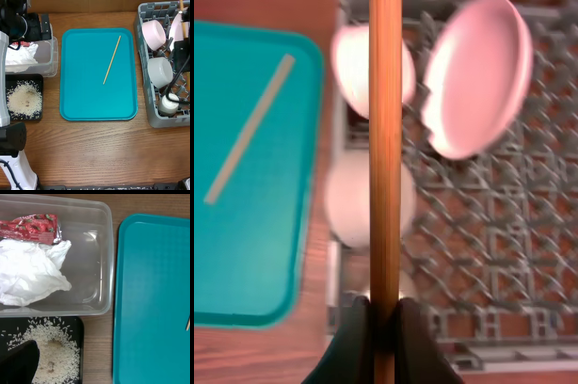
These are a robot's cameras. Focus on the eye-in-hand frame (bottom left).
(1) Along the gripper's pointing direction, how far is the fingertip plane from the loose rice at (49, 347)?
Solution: Estimated 7.7 inches.
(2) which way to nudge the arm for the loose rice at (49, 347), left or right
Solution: Going by the photo, left.
